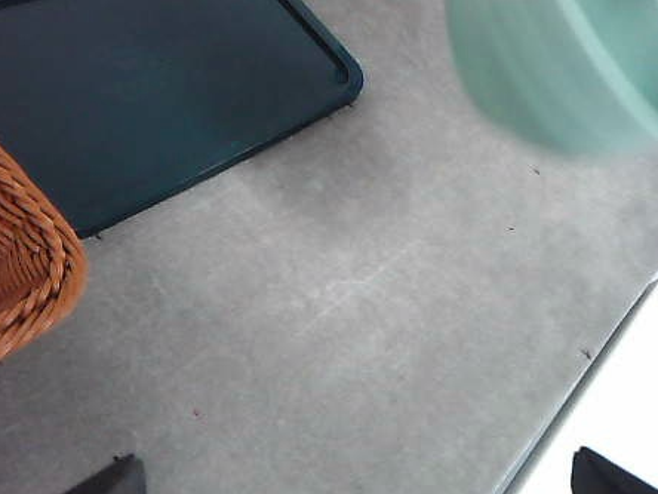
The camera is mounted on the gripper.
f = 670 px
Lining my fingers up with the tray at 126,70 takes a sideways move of 15 centimetres to the left.
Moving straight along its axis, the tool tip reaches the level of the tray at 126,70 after 34 centimetres.
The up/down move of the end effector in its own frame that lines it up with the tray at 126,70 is 6 centimetres up.
